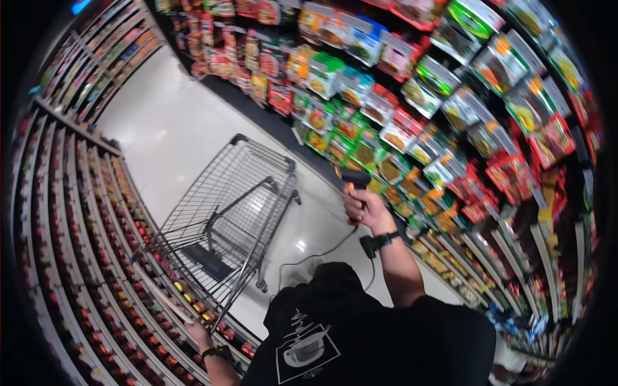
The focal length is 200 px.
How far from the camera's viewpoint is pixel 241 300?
143.9cm

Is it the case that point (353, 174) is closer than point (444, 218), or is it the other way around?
point (353, 174)

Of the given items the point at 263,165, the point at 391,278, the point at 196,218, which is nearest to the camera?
the point at 391,278

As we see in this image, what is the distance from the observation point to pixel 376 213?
1.667 ft

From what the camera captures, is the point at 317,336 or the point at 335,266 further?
the point at 335,266

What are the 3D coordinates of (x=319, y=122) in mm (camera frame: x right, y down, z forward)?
(62, -392, 1030)

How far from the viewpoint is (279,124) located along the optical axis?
1.666 meters

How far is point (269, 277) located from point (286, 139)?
3.867 feet

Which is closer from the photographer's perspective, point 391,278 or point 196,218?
point 391,278

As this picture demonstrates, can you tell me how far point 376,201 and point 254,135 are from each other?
1466 millimetres

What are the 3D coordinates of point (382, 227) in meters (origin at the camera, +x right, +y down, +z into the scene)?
(0.203, 0.090, 0.506)

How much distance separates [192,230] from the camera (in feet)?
3.285

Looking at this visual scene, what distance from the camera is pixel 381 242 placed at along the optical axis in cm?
50.7

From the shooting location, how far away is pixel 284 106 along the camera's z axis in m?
1.148

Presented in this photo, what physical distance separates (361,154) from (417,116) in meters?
0.427

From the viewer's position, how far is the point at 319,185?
169.5cm

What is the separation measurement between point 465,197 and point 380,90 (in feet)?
2.003

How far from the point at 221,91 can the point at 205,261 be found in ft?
5.532

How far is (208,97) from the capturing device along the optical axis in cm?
176.6

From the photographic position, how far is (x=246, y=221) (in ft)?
3.771

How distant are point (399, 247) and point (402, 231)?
1.117m

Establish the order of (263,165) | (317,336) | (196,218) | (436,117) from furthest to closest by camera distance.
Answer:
(263,165)
(196,218)
(436,117)
(317,336)

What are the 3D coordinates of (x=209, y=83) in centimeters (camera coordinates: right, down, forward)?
(-110.5, -123.6, 176.5)
